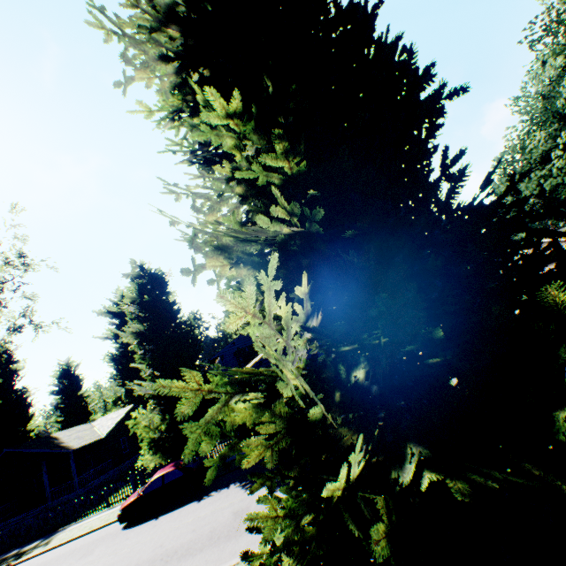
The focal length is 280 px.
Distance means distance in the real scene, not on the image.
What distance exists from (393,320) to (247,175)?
2.61 m

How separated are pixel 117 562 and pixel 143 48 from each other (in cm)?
1642

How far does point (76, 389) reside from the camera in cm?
4425

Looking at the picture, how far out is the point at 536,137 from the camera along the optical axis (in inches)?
977

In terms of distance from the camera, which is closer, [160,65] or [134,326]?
[160,65]

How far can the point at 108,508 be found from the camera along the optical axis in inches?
736

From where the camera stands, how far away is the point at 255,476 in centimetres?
452

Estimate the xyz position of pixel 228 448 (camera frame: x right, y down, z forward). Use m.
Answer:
(-0.89, 2.71, 4.62)

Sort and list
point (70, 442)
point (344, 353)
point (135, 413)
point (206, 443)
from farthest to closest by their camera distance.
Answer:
1. point (70, 442)
2. point (135, 413)
3. point (206, 443)
4. point (344, 353)

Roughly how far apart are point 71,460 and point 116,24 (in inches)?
1287

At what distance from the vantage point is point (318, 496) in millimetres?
3418

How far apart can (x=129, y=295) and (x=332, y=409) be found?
2090 centimetres

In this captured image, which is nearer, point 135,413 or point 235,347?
point 135,413

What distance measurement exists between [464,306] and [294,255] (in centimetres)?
220

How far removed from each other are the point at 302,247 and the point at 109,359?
164 feet

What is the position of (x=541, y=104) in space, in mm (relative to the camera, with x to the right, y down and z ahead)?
(23808, -16401, 26047)

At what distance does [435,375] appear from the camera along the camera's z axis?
348cm

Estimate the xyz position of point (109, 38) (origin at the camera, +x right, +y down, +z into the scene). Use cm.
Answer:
(-329, -463, 536)

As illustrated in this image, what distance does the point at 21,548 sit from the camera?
17703mm

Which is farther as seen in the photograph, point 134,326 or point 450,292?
point 134,326

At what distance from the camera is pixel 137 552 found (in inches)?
431

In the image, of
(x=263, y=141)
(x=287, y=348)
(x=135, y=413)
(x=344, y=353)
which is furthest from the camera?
(x=135, y=413)

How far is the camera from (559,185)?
2509 cm
